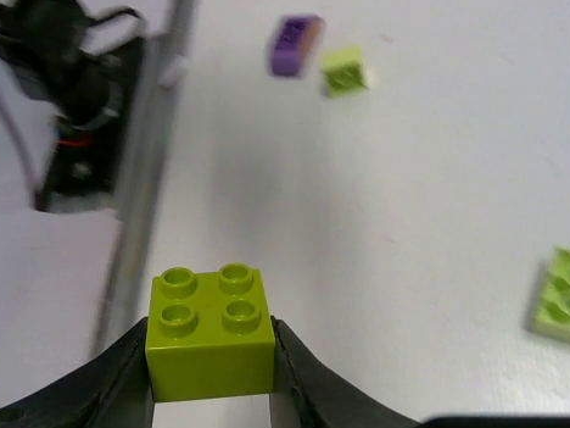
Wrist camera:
Input: If a plate must go to the left of both the lime green brick at [208, 340] and the purple brick at [299, 32] in the image, which one must it go beside, the lime green brick at [208, 340] or the purple brick at [299, 32]? Return JSON.
Output: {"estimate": "the lime green brick"}
Input: Sweeping the purple brick at [299, 32] farther from the lime green brick at [208, 340]: fingers go on which side of the purple brick at [299, 32], right or left, in the camera view? Return JSON.
Output: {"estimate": "left"}
